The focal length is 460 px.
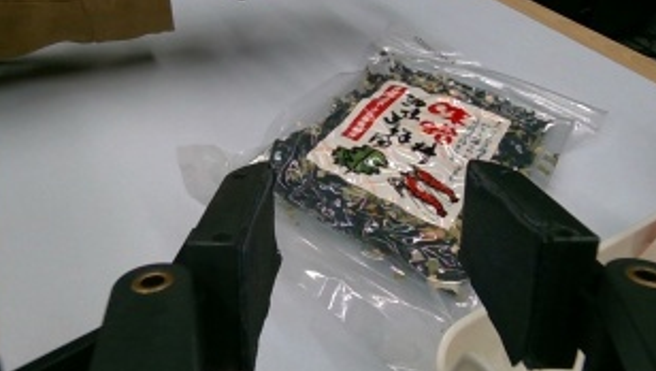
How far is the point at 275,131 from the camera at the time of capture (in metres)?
0.337

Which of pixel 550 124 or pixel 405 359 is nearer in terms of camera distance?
pixel 405 359

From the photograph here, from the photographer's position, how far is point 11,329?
0.765 ft

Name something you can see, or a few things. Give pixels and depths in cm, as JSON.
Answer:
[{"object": "bag", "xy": [412, 158], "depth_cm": 29.8}]

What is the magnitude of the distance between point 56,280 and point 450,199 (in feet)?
0.742

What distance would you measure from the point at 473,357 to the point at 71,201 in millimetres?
262

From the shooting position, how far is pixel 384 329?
8.96 inches

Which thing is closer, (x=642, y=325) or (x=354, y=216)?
(x=642, y=325)

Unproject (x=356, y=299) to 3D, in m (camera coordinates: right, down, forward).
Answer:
(0.015, 0.058, 0.238)

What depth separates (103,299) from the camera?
24.5cm

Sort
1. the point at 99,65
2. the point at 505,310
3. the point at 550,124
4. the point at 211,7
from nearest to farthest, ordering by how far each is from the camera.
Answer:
1. the point at 505,310
2. the point at 550,124
3. the point at 99,65
4. the point at 211,7

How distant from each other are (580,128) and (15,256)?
0.378 metres

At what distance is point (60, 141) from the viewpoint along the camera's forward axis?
0.331 metres

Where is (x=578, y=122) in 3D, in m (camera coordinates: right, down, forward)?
(0.184, -0.046, 0.336)

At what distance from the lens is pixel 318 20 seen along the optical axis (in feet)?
1.525

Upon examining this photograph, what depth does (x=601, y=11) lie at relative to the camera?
149.6cm

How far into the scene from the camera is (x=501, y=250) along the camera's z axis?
8.5cm

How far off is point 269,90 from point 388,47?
0.113 m
